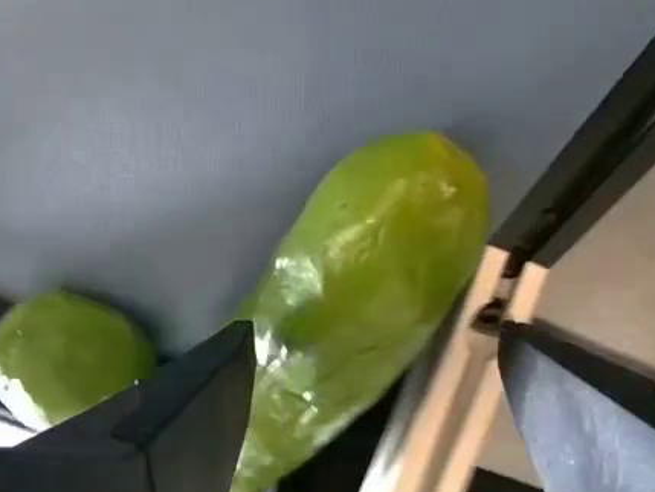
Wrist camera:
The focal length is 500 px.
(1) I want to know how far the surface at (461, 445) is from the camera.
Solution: Its depth is about 13.3 cm.
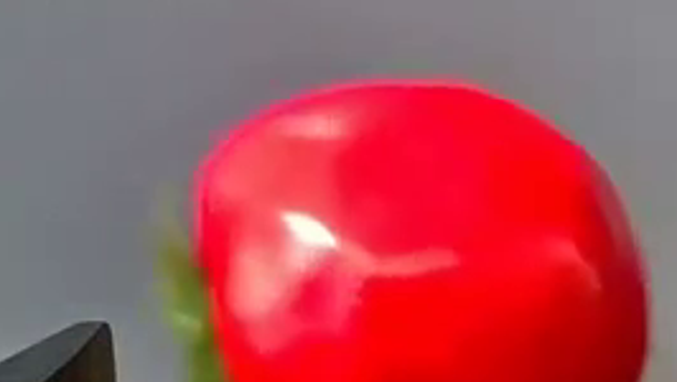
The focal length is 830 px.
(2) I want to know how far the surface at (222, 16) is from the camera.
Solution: Its depth is about 15.5 cm.
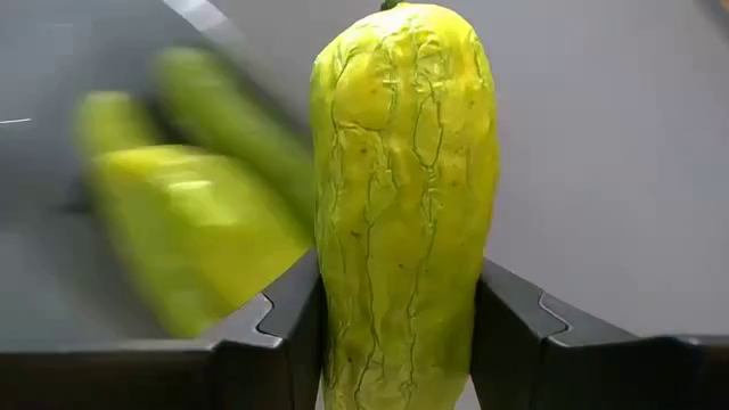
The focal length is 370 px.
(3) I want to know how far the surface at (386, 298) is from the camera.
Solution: Its depth is about 7.4 cm.
